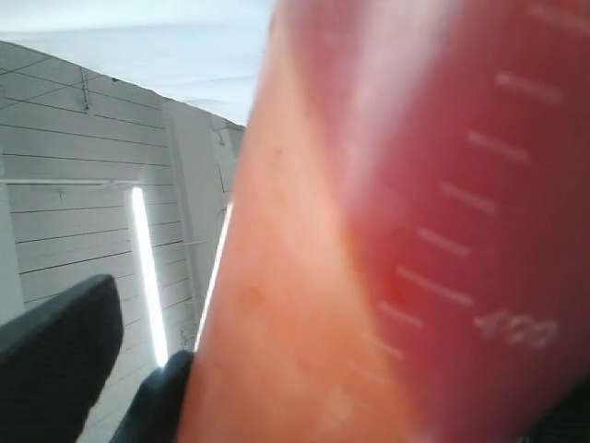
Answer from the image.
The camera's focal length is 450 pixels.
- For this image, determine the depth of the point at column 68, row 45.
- 0.80 m
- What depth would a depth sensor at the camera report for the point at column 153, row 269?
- 4.21 m
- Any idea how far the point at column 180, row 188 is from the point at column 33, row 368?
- 4.77 m
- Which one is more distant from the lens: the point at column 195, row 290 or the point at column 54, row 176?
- The point at column 195, row 290
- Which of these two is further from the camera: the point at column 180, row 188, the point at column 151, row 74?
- The point at column 180, row 188
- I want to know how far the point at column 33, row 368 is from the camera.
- 0.09 m
